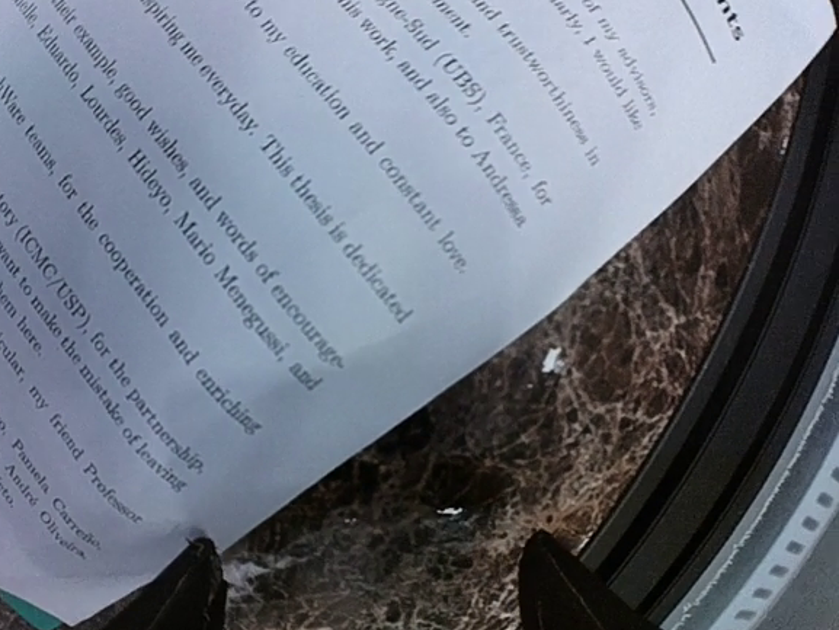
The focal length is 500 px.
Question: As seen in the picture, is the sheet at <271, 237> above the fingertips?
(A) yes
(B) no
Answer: A

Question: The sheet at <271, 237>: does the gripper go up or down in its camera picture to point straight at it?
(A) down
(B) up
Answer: B

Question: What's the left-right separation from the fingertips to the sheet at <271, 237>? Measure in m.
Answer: left by 0.018m

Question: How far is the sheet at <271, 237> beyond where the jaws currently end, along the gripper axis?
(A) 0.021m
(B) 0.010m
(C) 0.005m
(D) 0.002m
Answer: A

